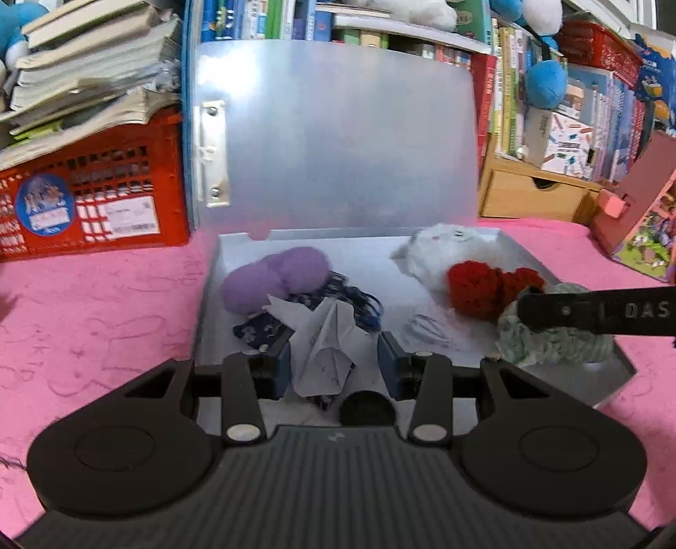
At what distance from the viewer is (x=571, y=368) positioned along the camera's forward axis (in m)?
0.18

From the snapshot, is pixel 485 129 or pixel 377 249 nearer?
pixel 377 249

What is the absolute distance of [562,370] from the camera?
0.18 meters

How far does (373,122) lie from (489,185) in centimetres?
19.2

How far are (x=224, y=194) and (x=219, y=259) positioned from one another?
2.33 inches

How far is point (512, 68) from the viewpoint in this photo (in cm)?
35.4

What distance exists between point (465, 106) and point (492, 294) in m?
0.24

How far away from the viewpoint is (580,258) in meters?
0.36

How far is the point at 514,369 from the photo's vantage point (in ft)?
0.28

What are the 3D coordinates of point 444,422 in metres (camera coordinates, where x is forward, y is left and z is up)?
(0.063, -0.024, -0.036)

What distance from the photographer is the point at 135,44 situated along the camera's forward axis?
18.7 cm

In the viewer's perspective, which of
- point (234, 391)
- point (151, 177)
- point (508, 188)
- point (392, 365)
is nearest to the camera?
point (234, 391)

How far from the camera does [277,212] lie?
289mm

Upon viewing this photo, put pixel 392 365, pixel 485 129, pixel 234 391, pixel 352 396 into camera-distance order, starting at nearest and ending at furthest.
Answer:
pixel 234 391 < pixel 392 365 < pixel 352 396 < pixel 485 129

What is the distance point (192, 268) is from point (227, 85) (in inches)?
6.77

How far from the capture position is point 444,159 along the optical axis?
336 millimetres

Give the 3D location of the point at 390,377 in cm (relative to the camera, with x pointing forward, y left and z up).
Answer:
(10.9, -1.9, -4.1)

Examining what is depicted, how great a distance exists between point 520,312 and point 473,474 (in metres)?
0.15

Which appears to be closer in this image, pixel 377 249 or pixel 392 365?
pixel 392 365

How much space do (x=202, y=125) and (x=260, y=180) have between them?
0.248 ft

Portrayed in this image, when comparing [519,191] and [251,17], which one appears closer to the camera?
[251,17]

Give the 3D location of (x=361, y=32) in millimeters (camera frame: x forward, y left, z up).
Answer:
(280, -26, 259)

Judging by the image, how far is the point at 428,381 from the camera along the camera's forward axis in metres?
0.08
